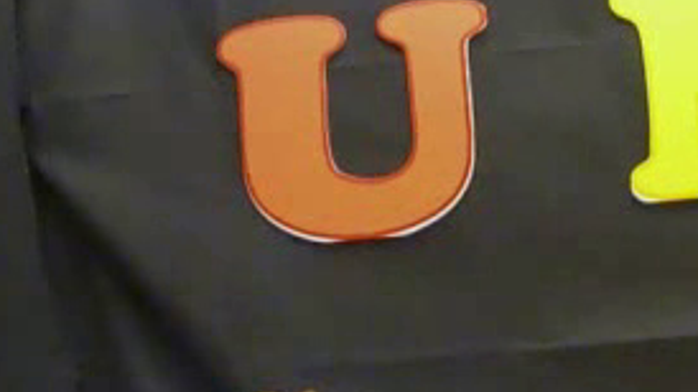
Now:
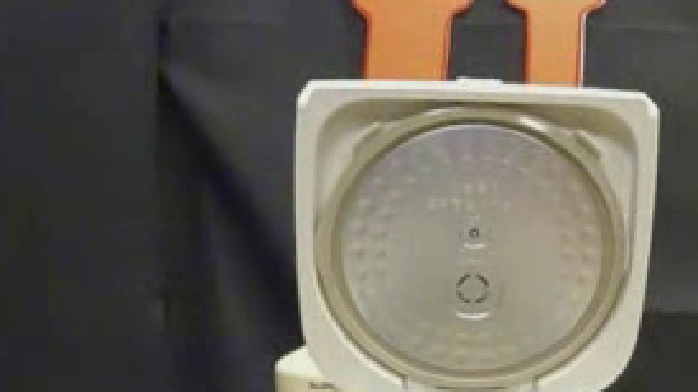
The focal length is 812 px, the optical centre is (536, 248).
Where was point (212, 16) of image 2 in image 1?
[76, 92]
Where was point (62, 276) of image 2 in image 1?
out of view
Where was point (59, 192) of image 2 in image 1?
out of view
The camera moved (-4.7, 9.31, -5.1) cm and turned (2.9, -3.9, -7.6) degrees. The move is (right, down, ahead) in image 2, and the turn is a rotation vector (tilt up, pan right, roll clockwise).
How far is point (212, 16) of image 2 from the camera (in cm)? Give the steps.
Match in image 1: (76, 92)
Lens distortion: too large to triangulate
Depth: about 91.2 cm
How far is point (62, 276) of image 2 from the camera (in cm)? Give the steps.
Match in image 1: out of view, so can't triangulate
Depth: about 79.7 cm
